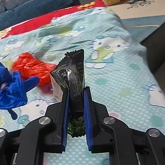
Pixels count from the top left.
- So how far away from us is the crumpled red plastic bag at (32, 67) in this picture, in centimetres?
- Estimated at 30.4 centimetres.
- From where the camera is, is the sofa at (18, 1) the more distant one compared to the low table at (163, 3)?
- Yes.
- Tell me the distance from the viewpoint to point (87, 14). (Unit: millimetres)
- 478 millimetres or so.
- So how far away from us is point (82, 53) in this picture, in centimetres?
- 12.9 centimetres or so.
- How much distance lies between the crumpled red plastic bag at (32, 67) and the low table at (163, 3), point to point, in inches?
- roughly 37.9 inches
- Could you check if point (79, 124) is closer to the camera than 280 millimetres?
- Yes.
